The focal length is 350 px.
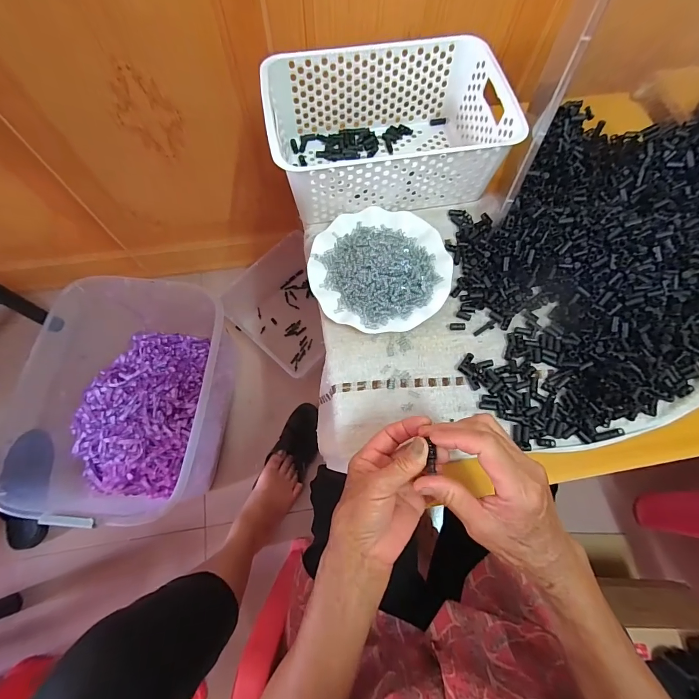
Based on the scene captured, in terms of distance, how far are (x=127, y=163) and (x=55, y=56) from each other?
7.40 inches

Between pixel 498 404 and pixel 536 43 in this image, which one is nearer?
pixel 498 404

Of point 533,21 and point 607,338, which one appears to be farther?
point 533,21

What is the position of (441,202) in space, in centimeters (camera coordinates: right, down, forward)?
(13.3, -21.1, 51.2)

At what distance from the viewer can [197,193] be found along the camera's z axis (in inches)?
30.54

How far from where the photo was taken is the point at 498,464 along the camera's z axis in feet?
0.86

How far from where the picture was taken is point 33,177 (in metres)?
0.77

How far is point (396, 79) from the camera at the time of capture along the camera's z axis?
0.51 m

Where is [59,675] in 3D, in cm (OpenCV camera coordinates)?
(-27.1, 30.5, 33.2)

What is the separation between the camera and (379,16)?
535mm

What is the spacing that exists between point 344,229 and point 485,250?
0.630 feet

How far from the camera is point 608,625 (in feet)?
0.91

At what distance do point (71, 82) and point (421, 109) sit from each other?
0.55 metres

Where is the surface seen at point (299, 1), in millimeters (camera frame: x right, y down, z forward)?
(-71, -490, 500)

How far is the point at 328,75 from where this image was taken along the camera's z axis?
495 millimetres

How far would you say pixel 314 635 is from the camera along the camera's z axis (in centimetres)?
29.3

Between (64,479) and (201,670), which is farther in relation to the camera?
(64,479)

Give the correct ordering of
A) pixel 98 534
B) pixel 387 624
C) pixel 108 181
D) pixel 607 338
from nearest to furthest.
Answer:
pixel 387 624, pixel 607 338, pixel 108 181, pixel 98 534

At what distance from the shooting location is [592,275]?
1.447 feet

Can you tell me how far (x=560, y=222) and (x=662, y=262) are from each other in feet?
0.40

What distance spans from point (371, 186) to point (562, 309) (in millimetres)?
292

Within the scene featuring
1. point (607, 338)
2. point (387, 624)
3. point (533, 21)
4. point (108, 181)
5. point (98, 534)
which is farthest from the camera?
point (98, 534)

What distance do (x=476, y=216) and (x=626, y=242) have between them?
18.4cm
